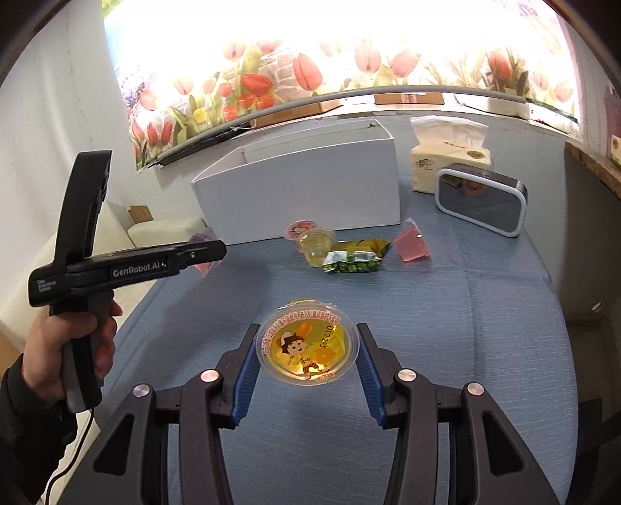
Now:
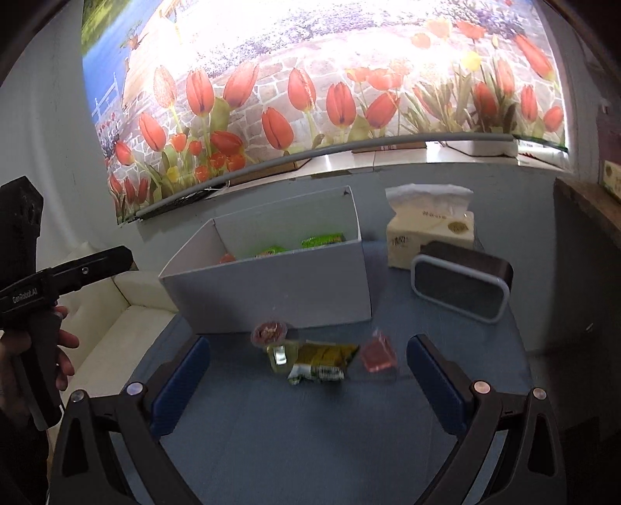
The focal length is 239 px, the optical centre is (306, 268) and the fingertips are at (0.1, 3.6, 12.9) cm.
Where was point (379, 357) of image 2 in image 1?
[413, 248]
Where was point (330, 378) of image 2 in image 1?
[366, 262]
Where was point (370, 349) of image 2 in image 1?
[404, 240]
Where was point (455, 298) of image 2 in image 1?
[476, 213]
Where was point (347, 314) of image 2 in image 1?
[377, 216]
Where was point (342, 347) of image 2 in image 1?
[375, 239]
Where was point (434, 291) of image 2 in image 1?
[456, 208]
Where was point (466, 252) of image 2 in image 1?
[484, 171]
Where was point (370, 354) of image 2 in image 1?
[404, 245]
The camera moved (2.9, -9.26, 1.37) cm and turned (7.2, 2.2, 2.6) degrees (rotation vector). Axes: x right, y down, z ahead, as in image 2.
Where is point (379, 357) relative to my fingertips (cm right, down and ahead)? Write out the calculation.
Same point in image 1: (413, 248)
Lens distortion: too large to triangulate
Depth ≈ 22.8 cm
Right of the camera ≈ 7.6 cm
Down from the camera ≈ 9.3 cm
Offset = (right, down, depth) - fingertips = (7.6, 9.3, 22.8) - (0.1, 3.6, 12.9) = (7.5, 5.7, 9.9) cm
Between the fingers? no
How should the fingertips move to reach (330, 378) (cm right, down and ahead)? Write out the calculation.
Same point in image 1: (366, 262)
Lens distortion: too large to triangulate
Depth ≈ 23.1 cm
Right of the camera ≈ 2.5 cm
Down from the camera ≈ 11.5 cm
Offset = (right, down, depth) - fingertips = (2.5, 11.5, 23.1) - (0.1, 3.6, 12.9) = (2.4, 7.9, 10.2) cm
Between the fingers? no
